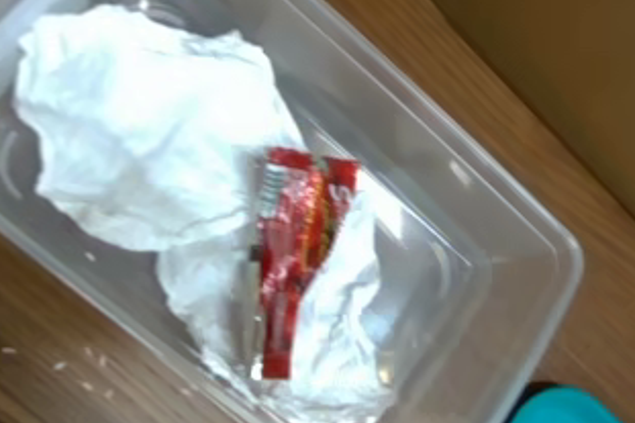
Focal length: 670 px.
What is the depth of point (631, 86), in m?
0.43
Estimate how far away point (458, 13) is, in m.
0.49
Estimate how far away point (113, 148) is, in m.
0.38
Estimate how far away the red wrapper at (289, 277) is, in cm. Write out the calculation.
Physical size ~ 13.5 cm
Edge pixels: (271, 378), (313, 155)
Apparent size = sqrt((313 - 271)**2 + (378 - 155)**2) = 227 px
Distance = focal length * physical size / apparent size = 670 * 13.5 / 227 = 39.8 cm
